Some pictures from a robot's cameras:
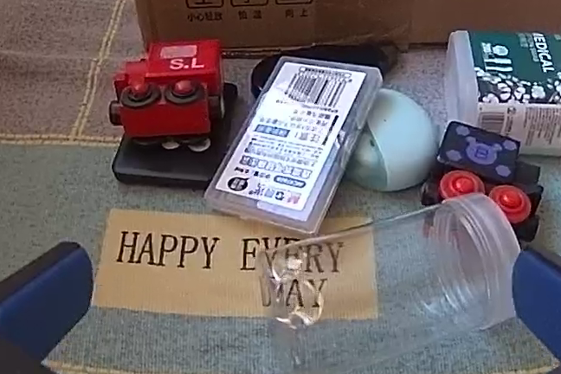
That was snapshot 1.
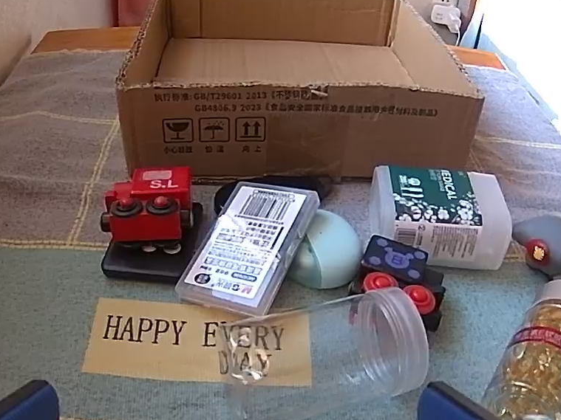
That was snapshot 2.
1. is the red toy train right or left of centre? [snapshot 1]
left
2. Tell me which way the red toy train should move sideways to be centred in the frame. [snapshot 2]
right
